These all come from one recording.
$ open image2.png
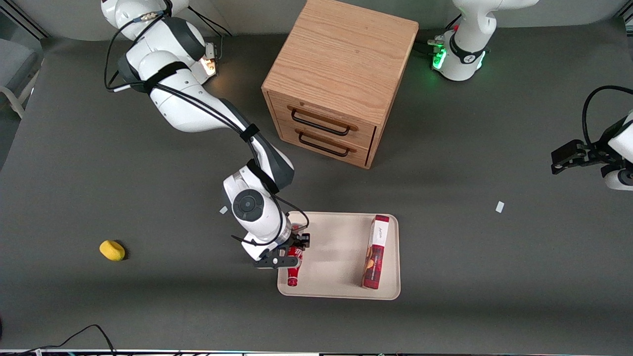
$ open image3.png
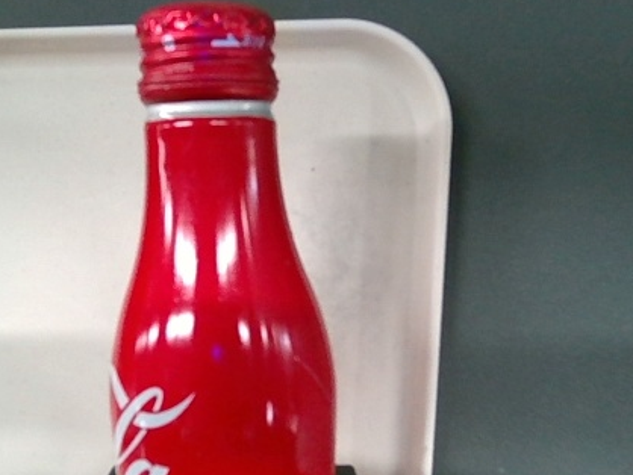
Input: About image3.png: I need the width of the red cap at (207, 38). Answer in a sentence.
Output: Side to side, the width of the red cap at (207, 38) is about 0.023m.
